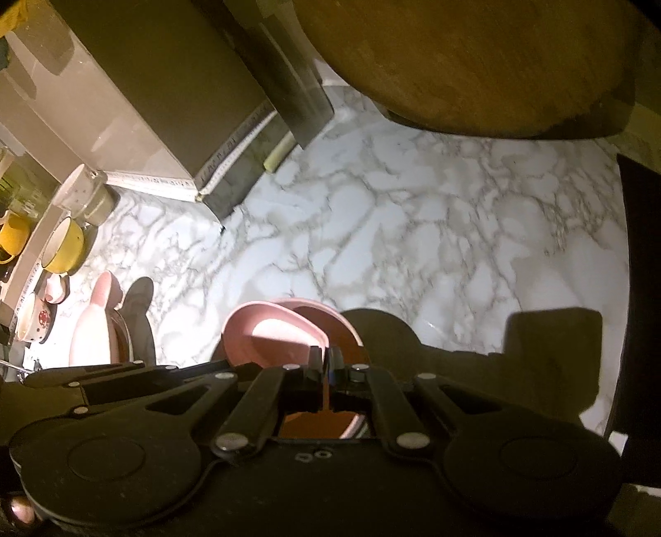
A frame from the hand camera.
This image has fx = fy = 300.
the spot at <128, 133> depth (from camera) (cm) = 30
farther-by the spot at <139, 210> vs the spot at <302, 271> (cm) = 19
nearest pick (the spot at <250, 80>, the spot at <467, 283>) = spot at <467, 283>
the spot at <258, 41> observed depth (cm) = 30
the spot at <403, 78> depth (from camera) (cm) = 29
